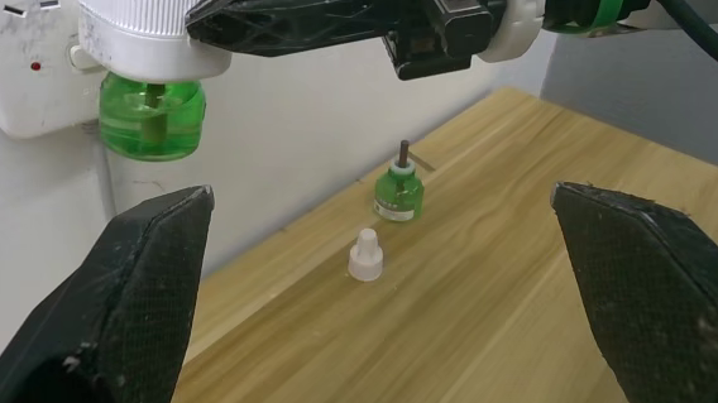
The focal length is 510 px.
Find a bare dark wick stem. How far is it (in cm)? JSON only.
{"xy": [403, 153], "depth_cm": 47.0}
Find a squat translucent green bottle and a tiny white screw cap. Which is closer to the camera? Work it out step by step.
Squat translucent green bottle: pixel (152, 111), depth: about 20.8 cm
Tiny white screw cap: pixel (365, 255), depth: about 42.5 cm
Compare the depths: 20.8 < 42.5
Closer: squat translucent green bottle
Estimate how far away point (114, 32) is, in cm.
18.4
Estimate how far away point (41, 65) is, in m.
0.229
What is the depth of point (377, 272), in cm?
43.3
